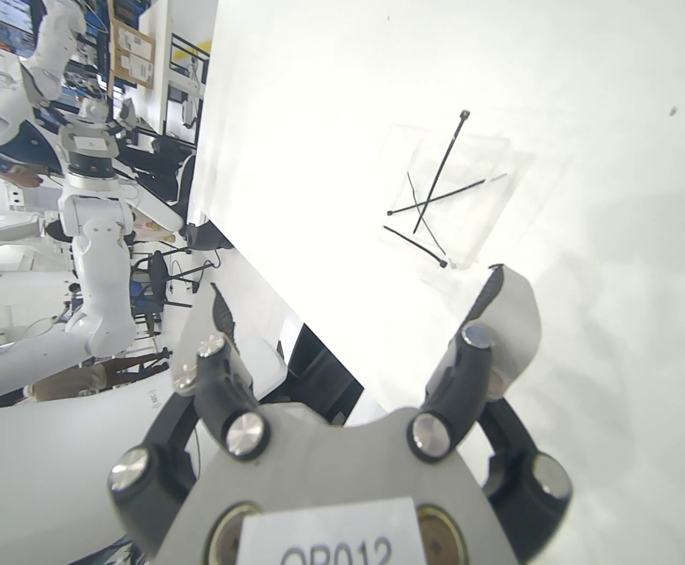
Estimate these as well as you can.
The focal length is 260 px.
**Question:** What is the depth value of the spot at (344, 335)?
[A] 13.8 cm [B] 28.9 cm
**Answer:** [B] 28.9 cm

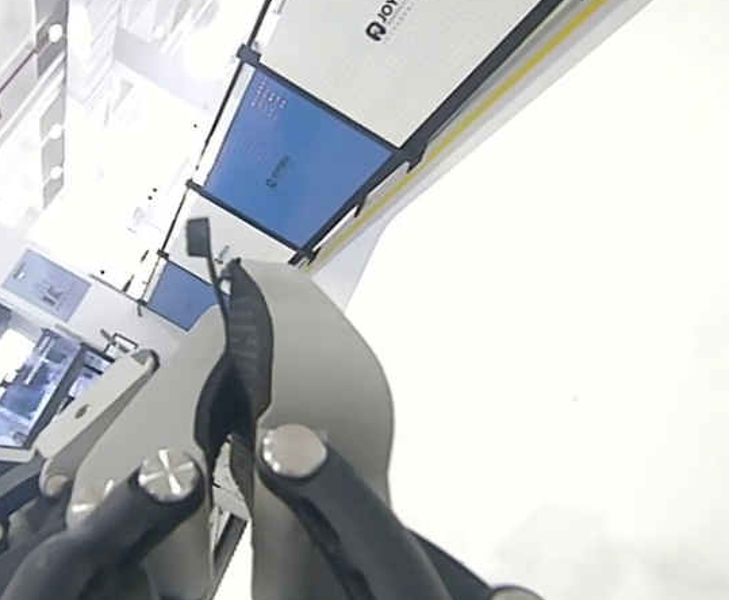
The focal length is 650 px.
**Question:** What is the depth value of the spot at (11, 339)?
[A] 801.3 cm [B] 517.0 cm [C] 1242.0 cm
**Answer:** [B] 517.0 cm

